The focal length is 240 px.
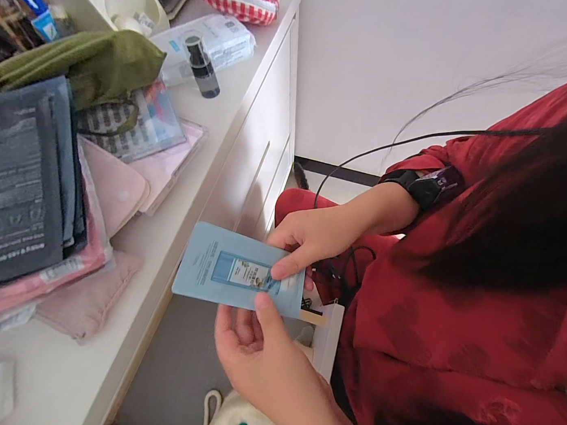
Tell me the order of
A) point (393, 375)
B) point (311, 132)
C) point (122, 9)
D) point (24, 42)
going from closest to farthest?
point (393, 375) → point (24, 42) → point (122, 9) → point (311, 132)

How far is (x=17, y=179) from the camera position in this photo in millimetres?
243

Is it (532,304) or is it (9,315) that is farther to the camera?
(9,315)

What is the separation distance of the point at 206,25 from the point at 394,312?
55.3cm

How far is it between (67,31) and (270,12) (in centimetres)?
33.6

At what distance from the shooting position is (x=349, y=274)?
45.7cm

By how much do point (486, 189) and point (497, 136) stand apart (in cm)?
6.2

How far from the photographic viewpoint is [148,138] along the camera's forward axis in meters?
0.344

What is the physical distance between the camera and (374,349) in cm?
30.4

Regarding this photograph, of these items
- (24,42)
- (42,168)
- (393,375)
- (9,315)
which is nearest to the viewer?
(9,315)

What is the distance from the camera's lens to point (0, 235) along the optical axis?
0.226m

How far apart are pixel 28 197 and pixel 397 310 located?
429 millimetres

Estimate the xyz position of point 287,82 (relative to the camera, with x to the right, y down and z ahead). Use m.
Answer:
(0.014, -0.421, 0.783)

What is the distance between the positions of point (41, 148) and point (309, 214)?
0.293 metres

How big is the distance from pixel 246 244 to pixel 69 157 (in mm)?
212

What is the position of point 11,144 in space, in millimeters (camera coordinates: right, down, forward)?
(-285, -72, 255)

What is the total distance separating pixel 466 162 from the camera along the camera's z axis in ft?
0.992

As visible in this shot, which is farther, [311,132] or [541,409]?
[311,132]

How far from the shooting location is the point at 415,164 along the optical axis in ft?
1.124

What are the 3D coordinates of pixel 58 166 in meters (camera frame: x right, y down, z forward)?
(-0.234, -0.048, 0.253)

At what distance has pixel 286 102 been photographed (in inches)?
33.06

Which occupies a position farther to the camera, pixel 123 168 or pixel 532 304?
pixel 123 168

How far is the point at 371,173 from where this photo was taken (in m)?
1.075
